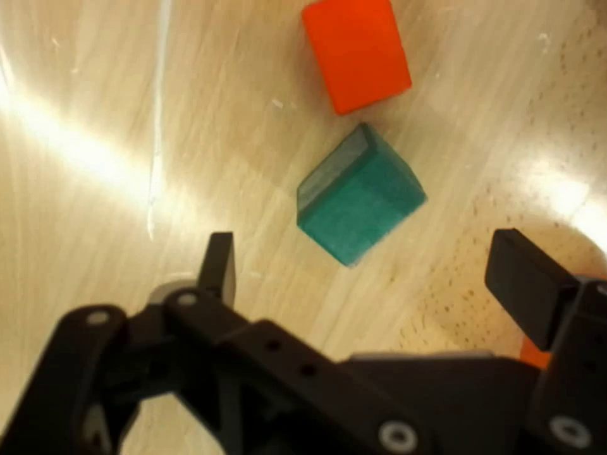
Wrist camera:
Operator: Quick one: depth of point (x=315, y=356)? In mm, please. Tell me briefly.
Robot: Point (x=315, y=356) sits 86 millimetres from the camera.
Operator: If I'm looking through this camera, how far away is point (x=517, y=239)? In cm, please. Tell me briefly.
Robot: From the viewpoint of this photo, point (x=517, y=239) is 15.0 centimetres away.
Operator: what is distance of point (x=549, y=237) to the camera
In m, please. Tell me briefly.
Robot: The range from the camera to point (x=549, y=237) is 0.210 metres.
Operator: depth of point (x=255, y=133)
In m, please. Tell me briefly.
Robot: The depth of point (x=255, y=133) is 0.192 metres.
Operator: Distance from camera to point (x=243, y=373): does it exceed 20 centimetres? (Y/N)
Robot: N
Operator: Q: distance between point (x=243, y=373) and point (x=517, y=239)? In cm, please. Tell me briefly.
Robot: The direct distance between point (x=243, y=373) and point (x=517, y=239) works out to 10.3 centimetres.
